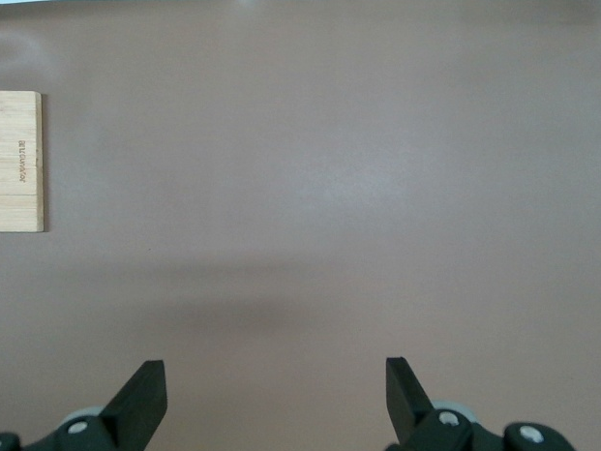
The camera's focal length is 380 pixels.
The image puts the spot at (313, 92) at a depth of 0.634 m.
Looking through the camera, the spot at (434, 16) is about 0.626 m away.
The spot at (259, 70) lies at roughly 0.635 m from the camera.
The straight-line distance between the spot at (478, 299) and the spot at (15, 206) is 0.804 m.
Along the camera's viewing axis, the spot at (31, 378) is 0.658 m out.
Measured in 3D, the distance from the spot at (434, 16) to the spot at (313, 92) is 0.240 m.
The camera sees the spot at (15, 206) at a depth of 0.629 m.
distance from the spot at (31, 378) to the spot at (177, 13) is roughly 0.687 m
